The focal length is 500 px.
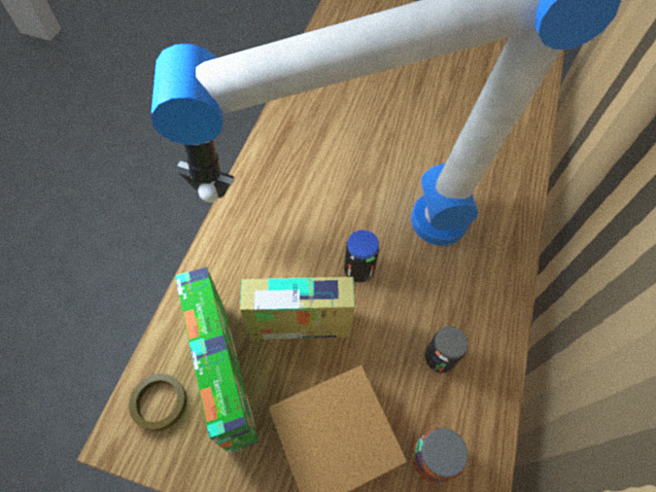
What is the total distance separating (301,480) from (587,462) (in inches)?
18.16

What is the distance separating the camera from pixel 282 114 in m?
1.345

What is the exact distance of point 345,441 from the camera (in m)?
0.877

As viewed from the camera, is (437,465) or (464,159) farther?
(464,159)

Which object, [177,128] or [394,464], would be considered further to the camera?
[394,464]

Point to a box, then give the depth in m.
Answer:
(216, 363), 0.828 m

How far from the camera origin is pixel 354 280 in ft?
3.612

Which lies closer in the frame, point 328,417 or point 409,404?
point 328,417

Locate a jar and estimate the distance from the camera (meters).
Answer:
(361, 256), 1.003 meters

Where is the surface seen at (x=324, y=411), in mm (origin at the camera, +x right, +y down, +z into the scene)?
(-7, 294, 901)

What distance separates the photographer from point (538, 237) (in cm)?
117.3

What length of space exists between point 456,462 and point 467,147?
0.551 m

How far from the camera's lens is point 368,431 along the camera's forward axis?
0.886 m

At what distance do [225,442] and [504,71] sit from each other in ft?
2.460

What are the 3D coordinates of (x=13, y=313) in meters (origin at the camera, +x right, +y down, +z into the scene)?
(-1.139, 0.244, 1.846)

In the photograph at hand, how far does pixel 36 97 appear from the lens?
7.709 feet

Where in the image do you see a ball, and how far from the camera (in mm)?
[208, 193], 967 mm

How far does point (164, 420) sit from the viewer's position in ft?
3.106

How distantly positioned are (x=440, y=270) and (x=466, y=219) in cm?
13.2

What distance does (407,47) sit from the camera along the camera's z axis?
0.679m
